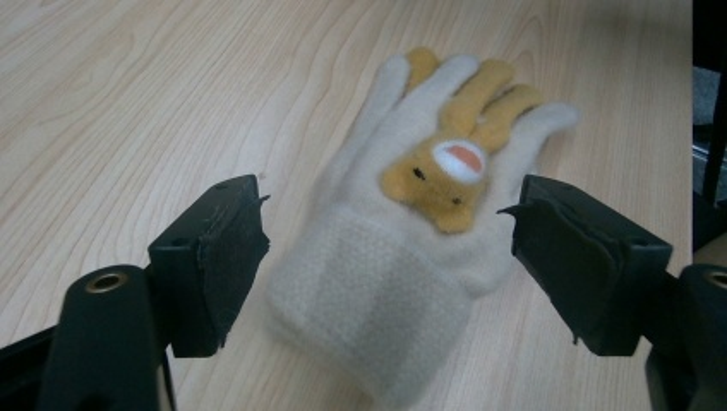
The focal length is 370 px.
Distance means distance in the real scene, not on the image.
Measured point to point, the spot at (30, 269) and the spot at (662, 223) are 32.7 cm apart.
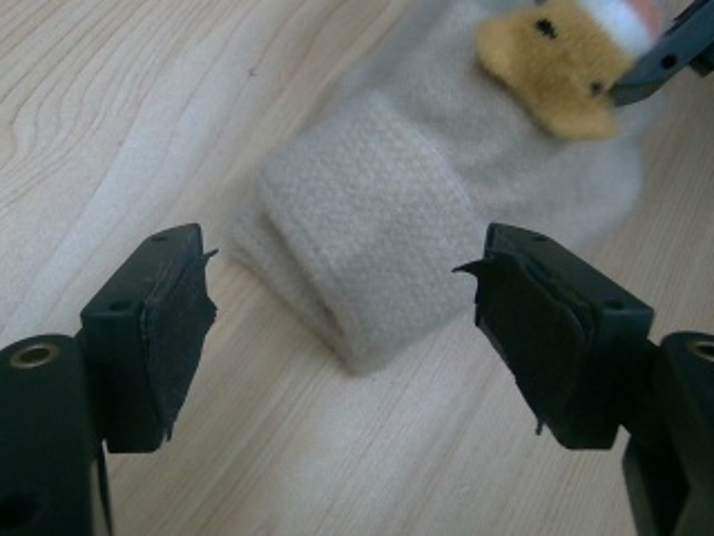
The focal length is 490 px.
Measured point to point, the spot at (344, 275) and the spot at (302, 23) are 12.4 cm apart.
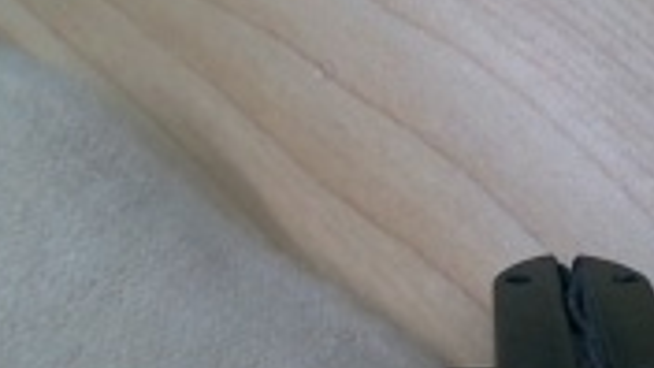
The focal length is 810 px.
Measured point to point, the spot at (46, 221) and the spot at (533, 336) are 6.7 cm apart.
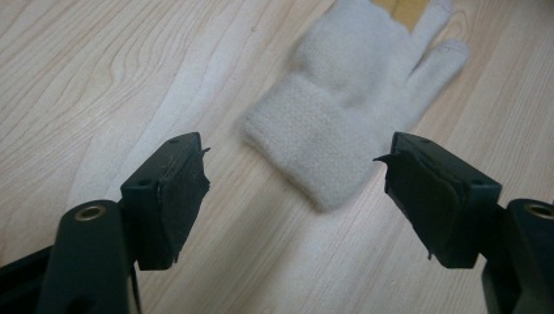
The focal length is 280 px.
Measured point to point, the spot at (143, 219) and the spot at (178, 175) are 1.5 cm apart.
